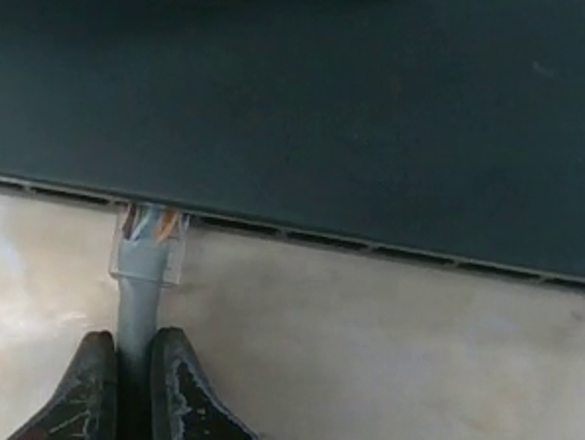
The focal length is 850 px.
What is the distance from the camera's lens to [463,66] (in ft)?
0.456

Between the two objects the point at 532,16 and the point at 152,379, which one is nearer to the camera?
the point at 152,379

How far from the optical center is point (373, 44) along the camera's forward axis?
138 millimetres

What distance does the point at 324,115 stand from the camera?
0.135m

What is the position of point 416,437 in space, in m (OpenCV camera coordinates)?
(0.021, 0.038, 0.155)

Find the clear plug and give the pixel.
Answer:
(148, 249)

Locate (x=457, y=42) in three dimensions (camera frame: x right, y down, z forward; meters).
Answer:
(0.025, -0.028, 0.139)

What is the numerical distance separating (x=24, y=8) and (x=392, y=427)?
0.095 meters

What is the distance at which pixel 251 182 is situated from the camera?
0.133 metres

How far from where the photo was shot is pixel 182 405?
0.347ft

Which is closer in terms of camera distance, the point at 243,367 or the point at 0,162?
the point at 0,162

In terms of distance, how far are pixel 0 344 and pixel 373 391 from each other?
0.067 m

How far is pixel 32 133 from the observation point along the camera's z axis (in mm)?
130

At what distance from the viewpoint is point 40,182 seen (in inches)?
5.12

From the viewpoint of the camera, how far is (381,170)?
135mm

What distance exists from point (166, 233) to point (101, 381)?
0.118 feet
